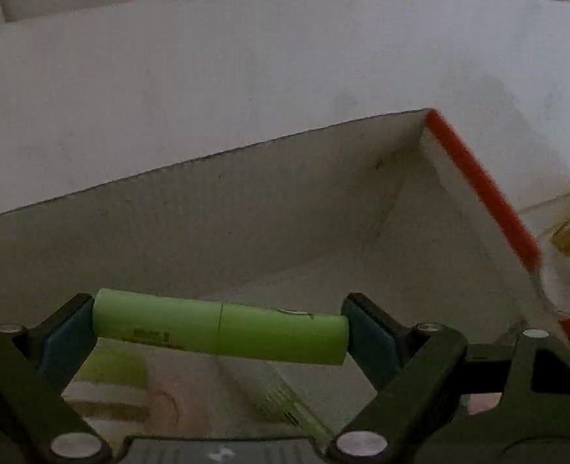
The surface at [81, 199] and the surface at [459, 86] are 34.9 cm apart.
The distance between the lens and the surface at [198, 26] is 40.2 cm.
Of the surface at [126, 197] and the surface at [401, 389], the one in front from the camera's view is the surface at [401, 389].
